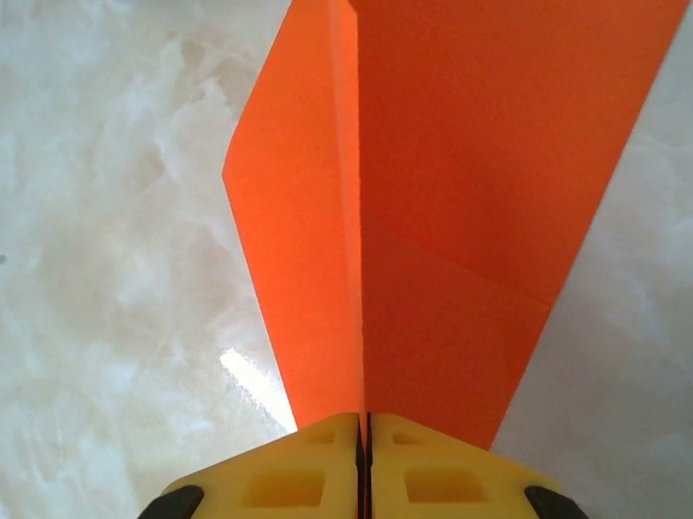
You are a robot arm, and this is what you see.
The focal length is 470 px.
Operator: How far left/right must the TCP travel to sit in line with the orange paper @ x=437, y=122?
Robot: 17 mm right.
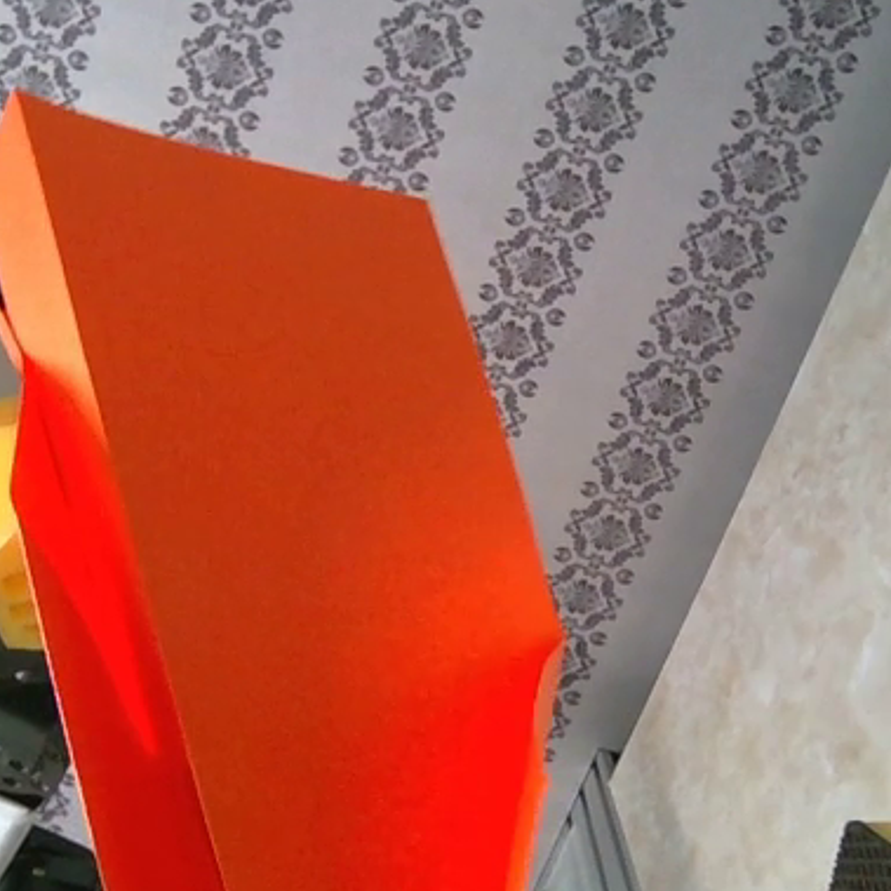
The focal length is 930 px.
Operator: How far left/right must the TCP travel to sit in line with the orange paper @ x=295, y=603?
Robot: 16 mm left.
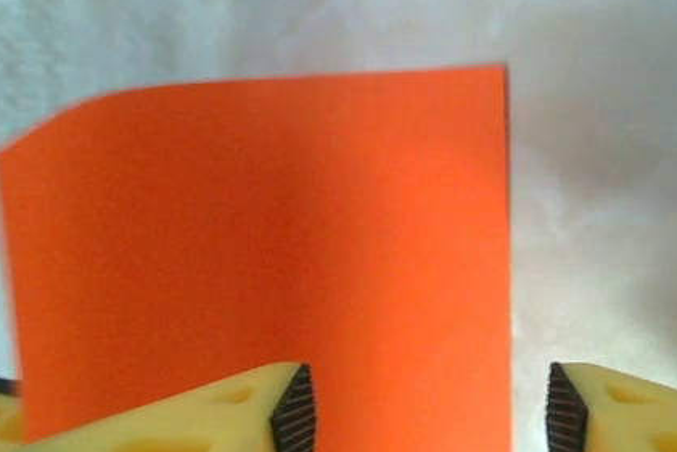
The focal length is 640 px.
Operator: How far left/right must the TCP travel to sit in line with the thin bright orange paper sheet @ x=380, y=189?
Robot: 11 mm left.
